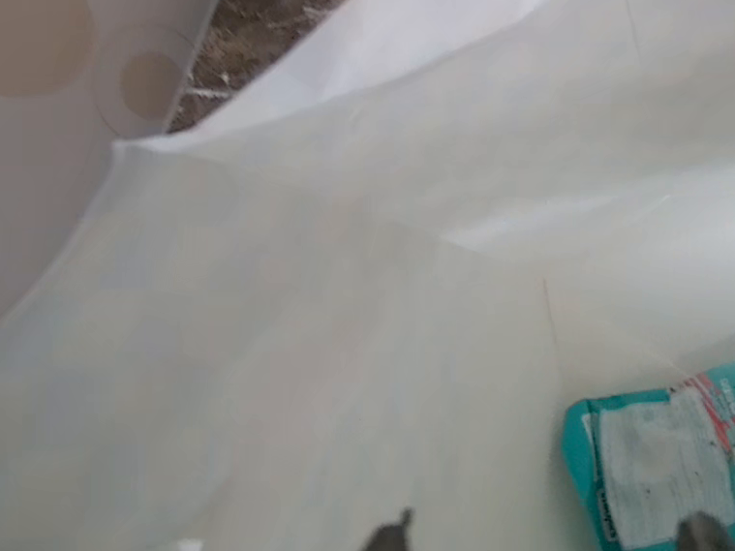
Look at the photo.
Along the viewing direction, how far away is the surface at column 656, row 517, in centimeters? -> around 27.8 centimeters
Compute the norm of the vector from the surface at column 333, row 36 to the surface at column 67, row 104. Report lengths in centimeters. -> around 57.6 centimeters
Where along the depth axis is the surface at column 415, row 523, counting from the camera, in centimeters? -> around 18.8 centimeters
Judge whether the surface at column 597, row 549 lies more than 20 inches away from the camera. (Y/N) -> N
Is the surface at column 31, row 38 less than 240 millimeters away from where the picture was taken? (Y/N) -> N
